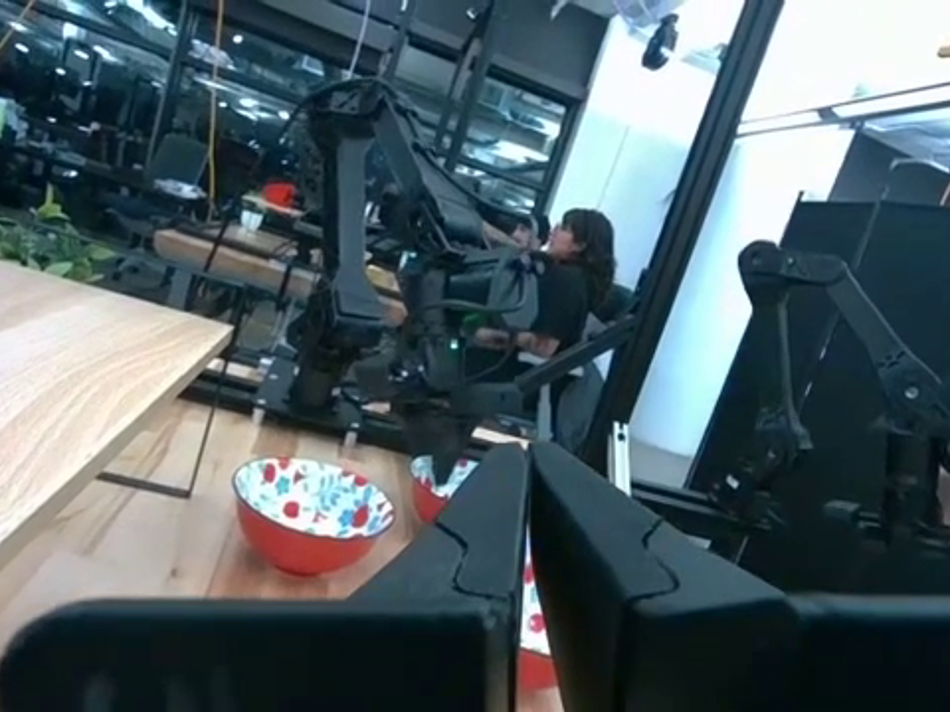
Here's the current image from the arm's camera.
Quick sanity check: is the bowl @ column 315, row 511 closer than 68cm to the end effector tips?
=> yes
